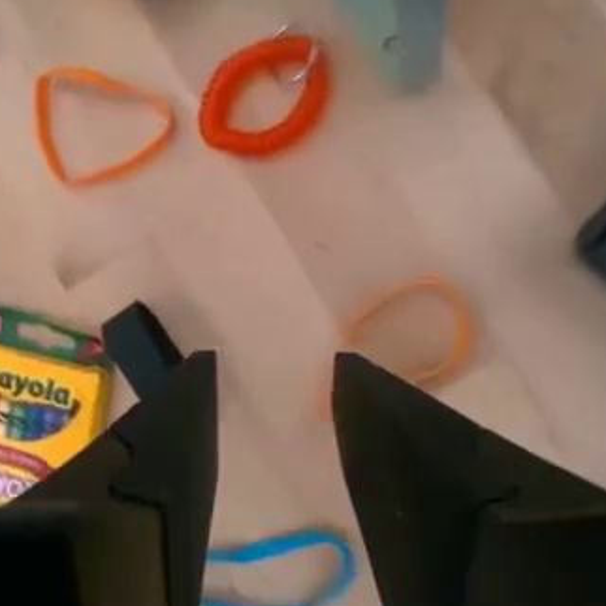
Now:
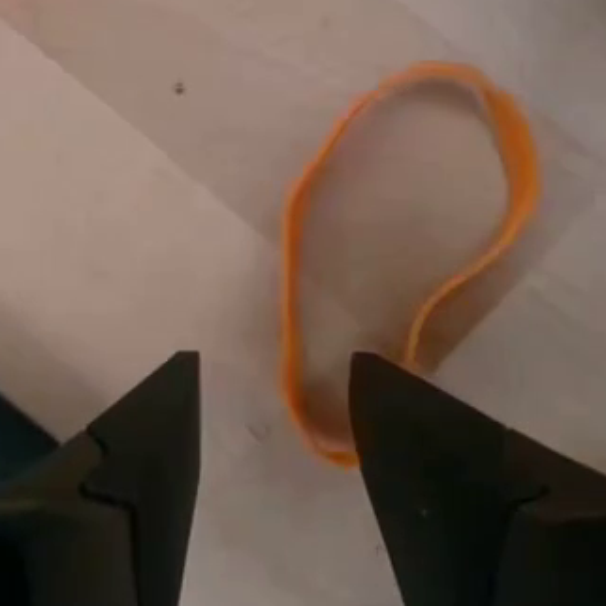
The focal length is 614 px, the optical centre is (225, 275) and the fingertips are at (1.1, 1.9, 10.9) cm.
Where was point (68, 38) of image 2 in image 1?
[278, 204]
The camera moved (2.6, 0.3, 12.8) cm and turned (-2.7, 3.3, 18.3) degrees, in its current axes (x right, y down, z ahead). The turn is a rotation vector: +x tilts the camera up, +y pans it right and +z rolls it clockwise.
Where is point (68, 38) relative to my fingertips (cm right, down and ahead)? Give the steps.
Same point in image 1: (278, 204)
Lens distortion: small
Corrected for the turn = (278, 204) rotated by (2.7, -3.3, -18.3) degrees = (214, 168)
Parallax in x = 214 - 68 = 146 px
Pixels from centre = 214 - 225 = -11 px
Depth = (focal length * move right - pixels from centre * move ahead) / parallax = (614 * 2.6 - (-11) * 12.8) / 146 = (1596.4 - (-140.8)) / 146 = 1737.2 / 146 = 11.9 cm
Right of the camera = (x - centre x) * depth / focal length = (68 - 225) * 11.9 / 614 = -3.0 cm
Down from the camera = (y - centre y) * depth / focal length = (38 - 275) * 11.9 / 614 = -4.6 cm
From the fingertips = (right, down, depth) - fingertips = (-3.0, -4.6, 11.9) - (1.1, 1.9, 10.9) = (-4.1, -6.5, 1.0) cm
Between the fingers? no
